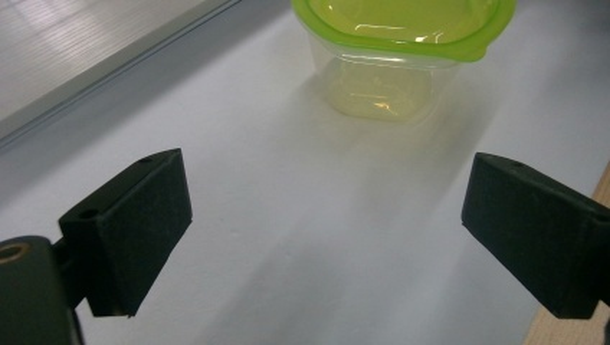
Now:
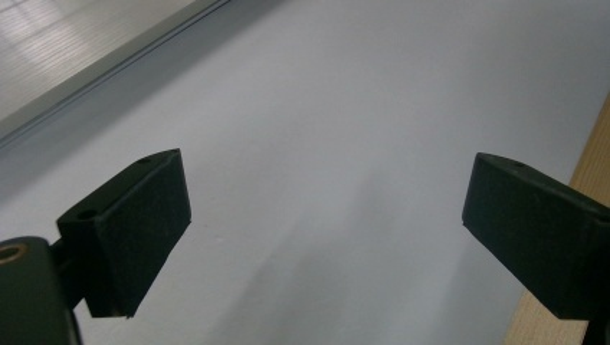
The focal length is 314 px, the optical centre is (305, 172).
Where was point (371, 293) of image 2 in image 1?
[385, 296]
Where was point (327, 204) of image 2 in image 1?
[342, 204]
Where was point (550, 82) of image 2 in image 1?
[575, 90]
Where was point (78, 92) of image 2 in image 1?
[99, 81]
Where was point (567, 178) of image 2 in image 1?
[590, 189]
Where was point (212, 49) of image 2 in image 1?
[231, 43]
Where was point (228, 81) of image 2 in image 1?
[246, 75]
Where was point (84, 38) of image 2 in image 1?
[106, 27]
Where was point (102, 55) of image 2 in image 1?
[124, 45]
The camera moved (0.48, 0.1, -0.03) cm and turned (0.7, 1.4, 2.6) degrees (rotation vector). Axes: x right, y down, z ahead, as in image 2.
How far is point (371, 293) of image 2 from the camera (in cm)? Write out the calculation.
Match in image 1: (385, 296)
Lens distortion: small
Without the rotation = (385, 296) rotated by (-0.7, -1.4, -2.6) degrees = (383, 296)
Disparity in x = 383 − 371 = 12 px
Pixels from centre = 383 − 305 = 78 px
Depth = (focal length × move right − pixels from centre × move ahead) ÷ disparity = (314 × 0.48 − 78 × (-0.03)) ÷ 12 = (150.72 − (-2.34)) ÷ 12 = 153.06 ÷ 12 = 12.8 cm
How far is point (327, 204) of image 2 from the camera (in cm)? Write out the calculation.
Match in image 1: (342, 204)
Lens distortion: small
Without the rotation = (342, 204) rotated by (-0.7, -1.4, -2.6) degrees = (336, 206)
Disparity in x = 336 − 327 = 9 px, too small to triangulate
Depth ≈ 15.8 cm
